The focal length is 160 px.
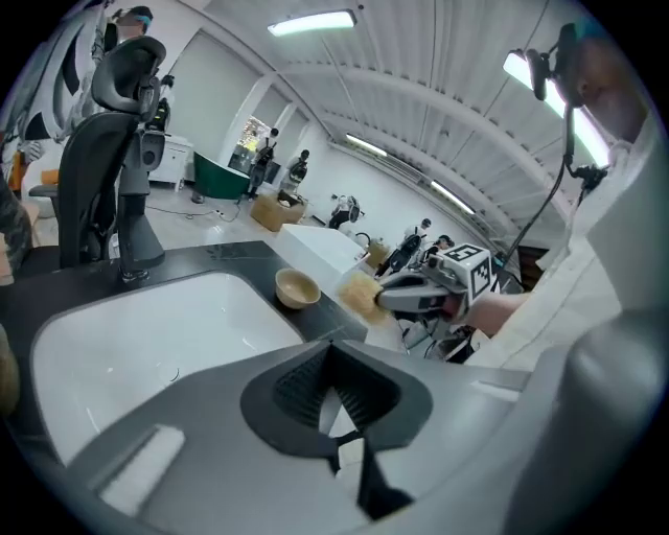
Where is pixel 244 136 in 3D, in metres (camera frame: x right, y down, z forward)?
(-1.878, -2.768, 2.625)

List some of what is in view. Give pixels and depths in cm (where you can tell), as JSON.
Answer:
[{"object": "scrubber", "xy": [363, 298], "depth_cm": 21.3}, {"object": "black faucet", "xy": [131, 241]}, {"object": "bowl", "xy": [298, 287], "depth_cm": 42.1}]

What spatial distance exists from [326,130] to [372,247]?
11.537 ft

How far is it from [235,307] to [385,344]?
1834 millimetres

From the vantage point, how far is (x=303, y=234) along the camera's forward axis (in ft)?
4.923

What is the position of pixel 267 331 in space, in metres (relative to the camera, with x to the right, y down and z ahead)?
(-0.122, 0.132, 0.279)

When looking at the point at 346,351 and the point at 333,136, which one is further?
the point at 333,136

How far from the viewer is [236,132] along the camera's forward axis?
2335mm

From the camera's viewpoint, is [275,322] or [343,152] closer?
[275,322]

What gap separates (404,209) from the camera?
3858 millimetres

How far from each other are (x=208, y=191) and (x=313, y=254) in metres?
2.369

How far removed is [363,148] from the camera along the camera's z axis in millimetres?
3692

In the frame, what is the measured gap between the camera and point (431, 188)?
3.427m

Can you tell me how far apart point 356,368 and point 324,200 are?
192.49 inches

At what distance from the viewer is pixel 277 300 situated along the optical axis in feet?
1.183

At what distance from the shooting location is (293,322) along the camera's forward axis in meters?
0.332

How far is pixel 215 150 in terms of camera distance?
2.329 m

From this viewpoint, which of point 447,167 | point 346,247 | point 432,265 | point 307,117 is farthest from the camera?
point 307,117
